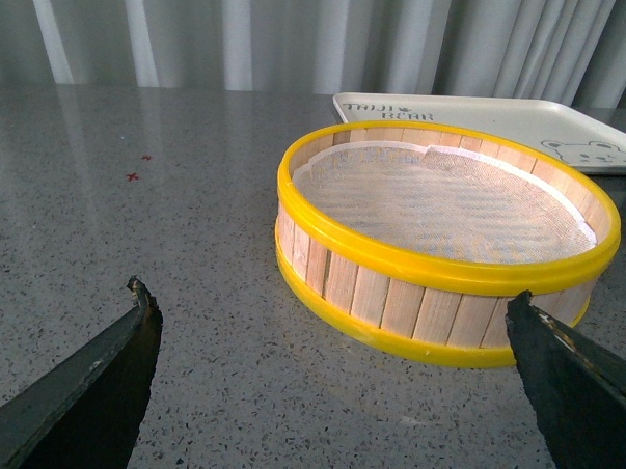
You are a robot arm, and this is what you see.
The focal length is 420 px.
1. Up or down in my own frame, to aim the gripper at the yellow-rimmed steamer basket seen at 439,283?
down
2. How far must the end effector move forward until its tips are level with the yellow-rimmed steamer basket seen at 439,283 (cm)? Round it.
8
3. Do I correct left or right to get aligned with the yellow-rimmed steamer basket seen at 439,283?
right
